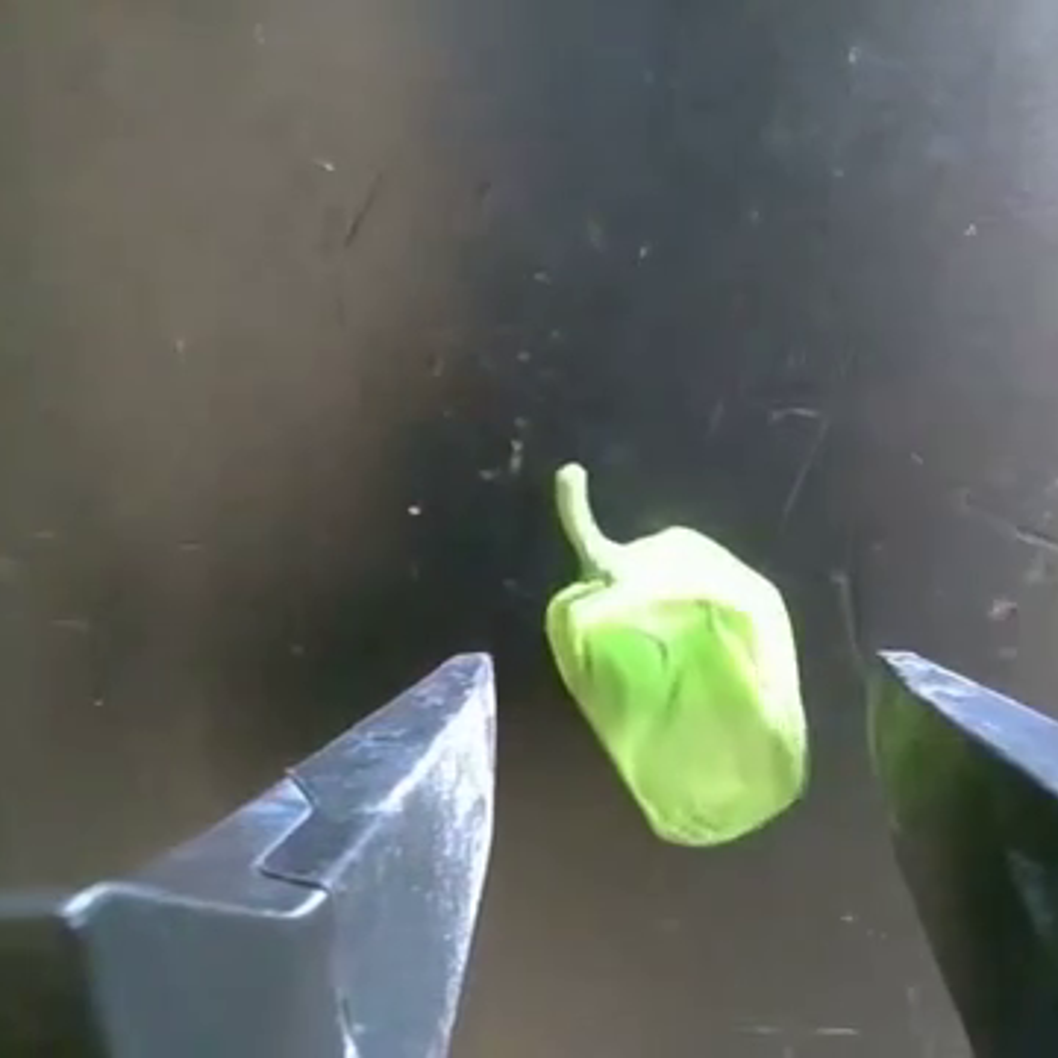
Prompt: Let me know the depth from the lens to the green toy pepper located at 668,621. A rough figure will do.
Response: about 11 centimetres

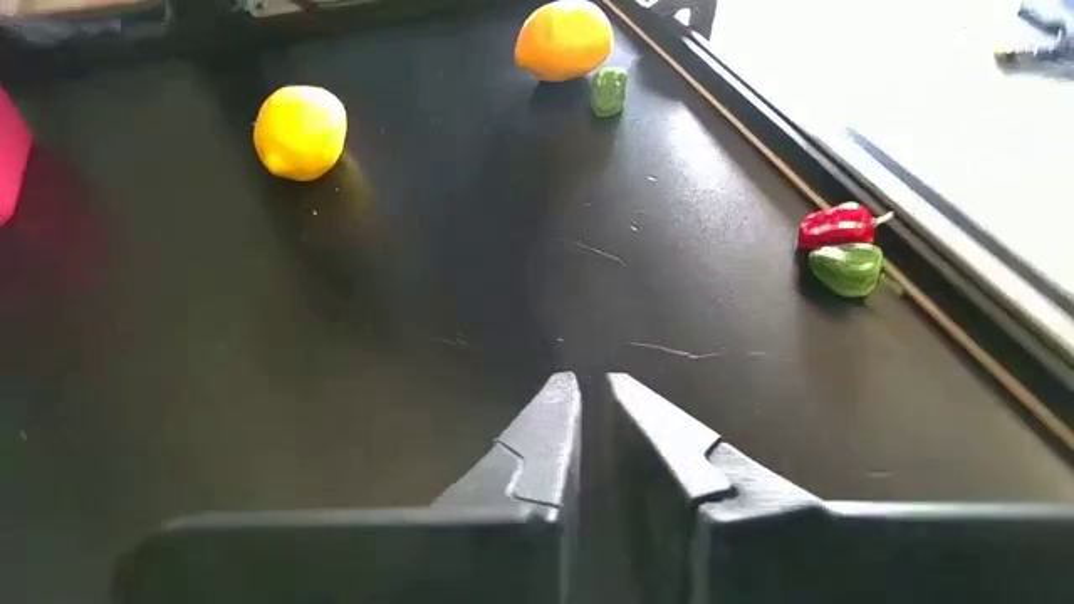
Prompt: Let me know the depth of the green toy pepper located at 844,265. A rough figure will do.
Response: about 30 centimetres

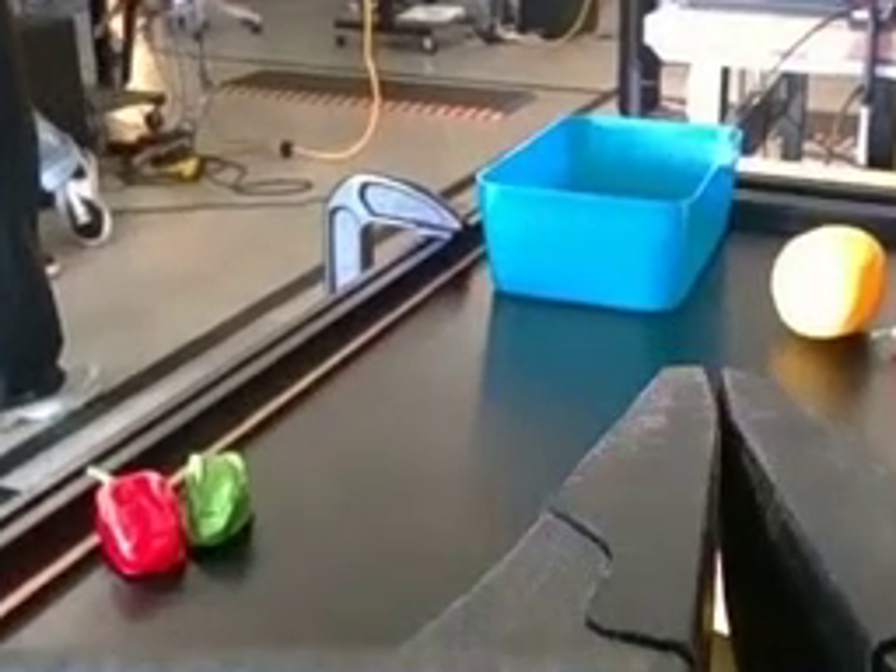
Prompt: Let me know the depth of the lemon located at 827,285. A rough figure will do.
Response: about 56 centimetres

